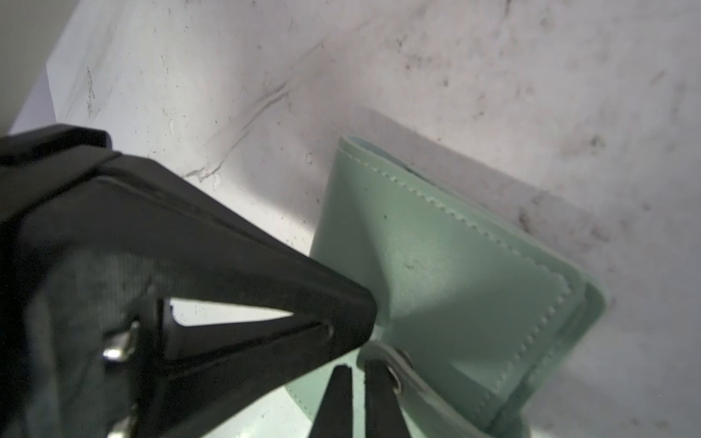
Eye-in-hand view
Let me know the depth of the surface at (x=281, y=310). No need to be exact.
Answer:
81 millimeters.
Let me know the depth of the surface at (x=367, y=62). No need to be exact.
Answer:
96 millimeters.
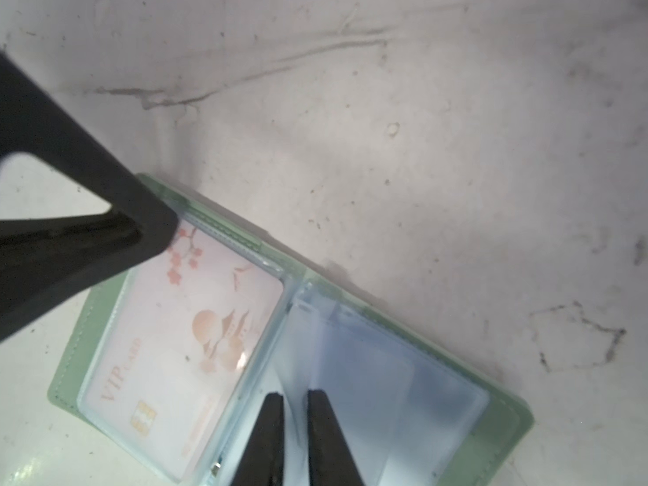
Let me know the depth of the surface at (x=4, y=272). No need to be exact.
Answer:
60 millimeters.
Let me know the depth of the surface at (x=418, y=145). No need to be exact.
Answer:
100 millimeters.
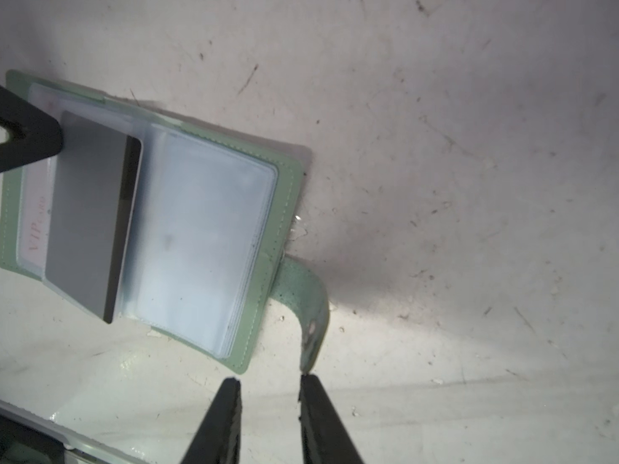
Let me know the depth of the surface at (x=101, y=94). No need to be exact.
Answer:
120 millimeters.
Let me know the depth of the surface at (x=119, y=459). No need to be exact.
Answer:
182 millimeters.
